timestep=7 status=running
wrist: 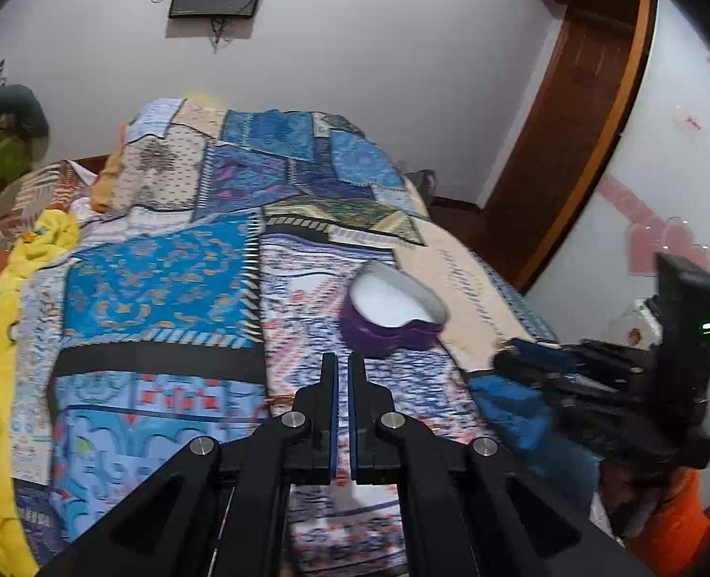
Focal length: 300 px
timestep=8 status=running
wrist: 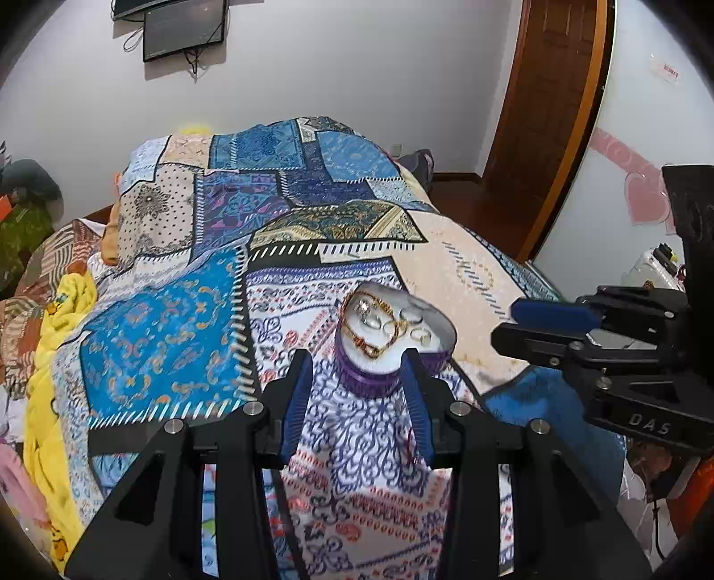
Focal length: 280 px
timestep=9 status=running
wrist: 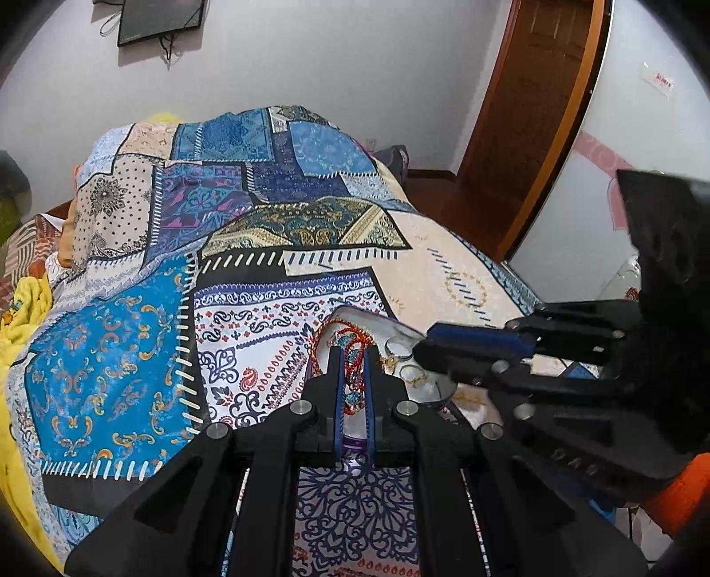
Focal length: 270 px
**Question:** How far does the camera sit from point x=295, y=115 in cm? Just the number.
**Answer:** 62.3

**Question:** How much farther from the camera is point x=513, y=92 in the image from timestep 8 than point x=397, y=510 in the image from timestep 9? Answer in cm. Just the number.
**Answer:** 125.6

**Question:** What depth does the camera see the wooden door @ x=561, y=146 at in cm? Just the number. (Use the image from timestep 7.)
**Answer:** 140.9

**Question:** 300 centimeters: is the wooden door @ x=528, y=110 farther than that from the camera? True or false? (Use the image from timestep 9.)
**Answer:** False

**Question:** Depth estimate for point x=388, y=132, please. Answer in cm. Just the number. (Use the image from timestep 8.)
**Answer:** 154.9

